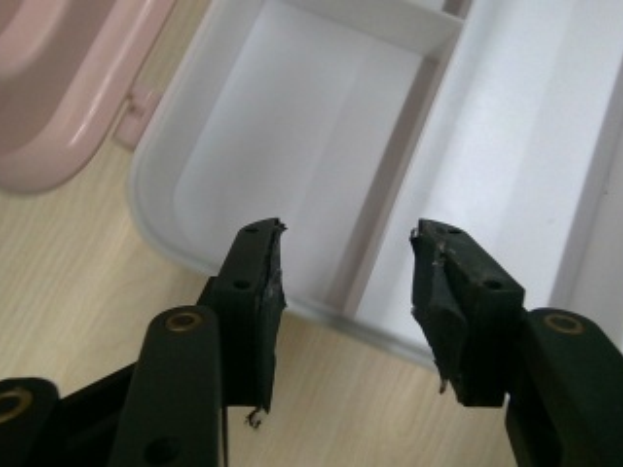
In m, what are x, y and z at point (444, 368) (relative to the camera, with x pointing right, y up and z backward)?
(0.027, -0.027, -0.085)

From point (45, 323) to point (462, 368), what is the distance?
0.811 feet

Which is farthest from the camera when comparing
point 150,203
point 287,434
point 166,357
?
point 287,434

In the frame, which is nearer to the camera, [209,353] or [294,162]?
[209,353]

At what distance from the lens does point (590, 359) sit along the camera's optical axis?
62 mm

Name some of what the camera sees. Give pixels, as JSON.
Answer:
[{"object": "tray", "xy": [524, 146]}]

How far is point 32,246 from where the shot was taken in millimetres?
250

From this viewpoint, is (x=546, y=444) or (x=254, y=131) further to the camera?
(x=254, y=131)

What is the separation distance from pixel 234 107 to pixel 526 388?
5.35 inches

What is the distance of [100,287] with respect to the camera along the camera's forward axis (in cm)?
24.8

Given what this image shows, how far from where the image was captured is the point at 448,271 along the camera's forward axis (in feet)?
0.291

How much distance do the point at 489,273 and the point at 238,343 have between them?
0.049 m

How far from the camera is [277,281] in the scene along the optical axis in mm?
94

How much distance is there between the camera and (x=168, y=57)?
0.274 m

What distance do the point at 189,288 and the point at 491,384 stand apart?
0.202m

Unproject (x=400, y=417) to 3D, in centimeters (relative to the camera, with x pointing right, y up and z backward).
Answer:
(5.2, -10.7, -24.5)

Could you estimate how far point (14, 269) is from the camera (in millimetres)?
248

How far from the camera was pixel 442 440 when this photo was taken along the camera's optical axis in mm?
244
